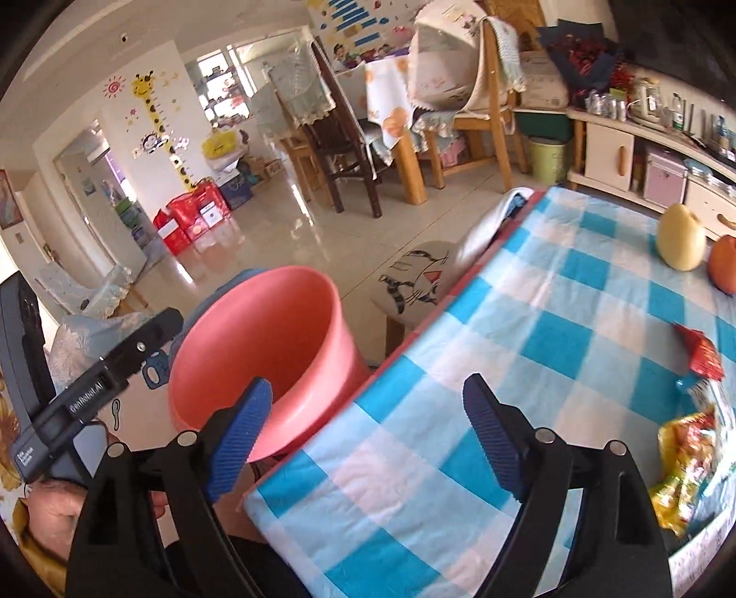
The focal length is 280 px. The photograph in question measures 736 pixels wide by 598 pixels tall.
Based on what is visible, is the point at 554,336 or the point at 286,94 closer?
the point at 554,336

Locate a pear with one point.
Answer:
[680,242]

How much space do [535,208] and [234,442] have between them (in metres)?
0.419

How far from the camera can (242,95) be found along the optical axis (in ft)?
9.330

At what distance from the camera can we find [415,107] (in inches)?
42.28

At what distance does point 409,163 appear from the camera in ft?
4.058

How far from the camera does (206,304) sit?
0.387 metres

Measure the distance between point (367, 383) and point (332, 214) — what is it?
153.5 cm

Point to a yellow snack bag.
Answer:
(685, 454)

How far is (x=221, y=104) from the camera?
2.720 metres

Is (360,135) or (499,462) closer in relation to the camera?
(499,462)

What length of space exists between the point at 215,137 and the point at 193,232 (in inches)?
42.11

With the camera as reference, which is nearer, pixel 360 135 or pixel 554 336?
pixel 554 336

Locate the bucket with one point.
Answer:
[275, 322]

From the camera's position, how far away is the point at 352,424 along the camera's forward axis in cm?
20.3

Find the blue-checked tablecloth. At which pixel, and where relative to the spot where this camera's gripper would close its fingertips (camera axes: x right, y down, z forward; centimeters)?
(575, 331), offset (17.8, -1.3, 7.1)

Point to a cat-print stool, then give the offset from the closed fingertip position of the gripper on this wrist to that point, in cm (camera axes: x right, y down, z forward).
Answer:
(414, 281), offset (9.2, -8.6, 46.4)

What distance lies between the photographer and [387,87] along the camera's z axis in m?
0.965

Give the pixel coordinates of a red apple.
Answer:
(724, 262)

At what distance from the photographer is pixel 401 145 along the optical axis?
3.836 feet

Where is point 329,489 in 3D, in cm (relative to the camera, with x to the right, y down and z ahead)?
(-3.0, 13.4, 17.2)

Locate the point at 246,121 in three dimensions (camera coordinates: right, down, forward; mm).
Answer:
(-1469, -2168, 2603)

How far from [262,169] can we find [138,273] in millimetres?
2027
